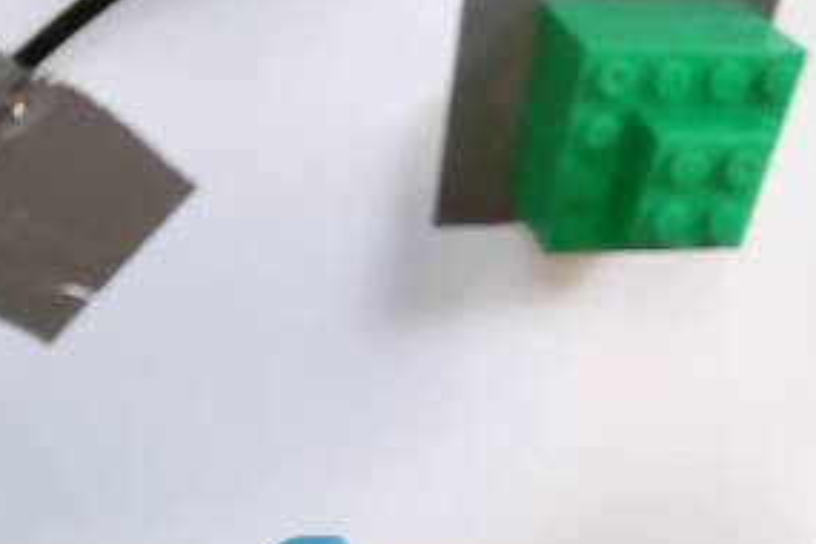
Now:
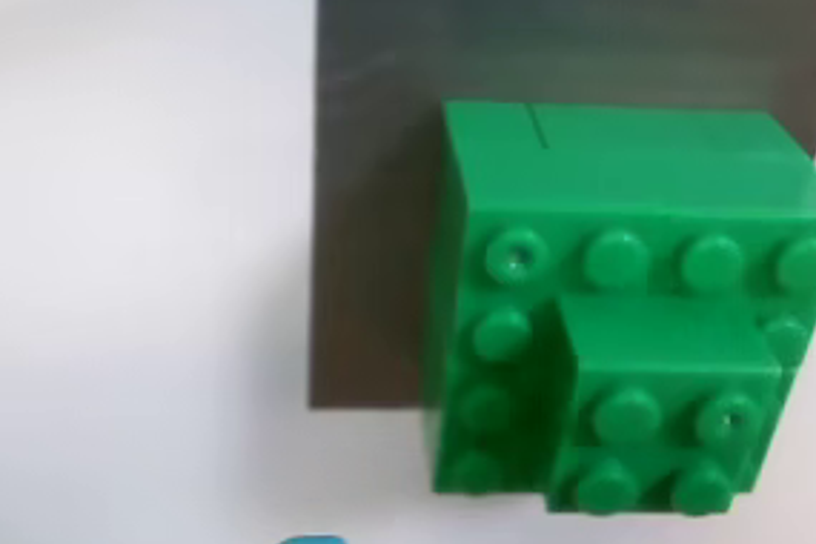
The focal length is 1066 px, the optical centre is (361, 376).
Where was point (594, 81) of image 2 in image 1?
out of view
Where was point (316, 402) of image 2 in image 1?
[438, 221]
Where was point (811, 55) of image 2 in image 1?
out of view
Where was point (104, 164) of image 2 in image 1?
[322, 45]
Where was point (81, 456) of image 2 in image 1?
[274, 268]
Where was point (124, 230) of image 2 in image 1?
[328, 92]
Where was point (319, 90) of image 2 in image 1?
out of view
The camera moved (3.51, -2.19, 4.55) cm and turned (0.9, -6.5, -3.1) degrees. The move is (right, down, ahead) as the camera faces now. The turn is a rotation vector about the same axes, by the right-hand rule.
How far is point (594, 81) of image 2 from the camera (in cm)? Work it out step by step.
Match in image 1: out of view, so can't triangulate
Depth by eye ≈ 9.2 cm
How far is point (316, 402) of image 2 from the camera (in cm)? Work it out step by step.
Match in image 1: (438, 221)
Lens distortion: small
Corrected for the turn = (438, 221) rotated by (-0.9, 6.5, 3.1) degrees = (569, 244)
Disparity in x = 569 - 316 = 253 px
Pixels from centre = 569 - 361 = 208 px
Depth = (focal length * move right - pixels from centre * move ahead) / disparity = (1066 * 3.51 - 208 * 4.55) / 253 = (3741.66 - 946.4) / 253 = 2795.26 / 253 = 11.0 cm
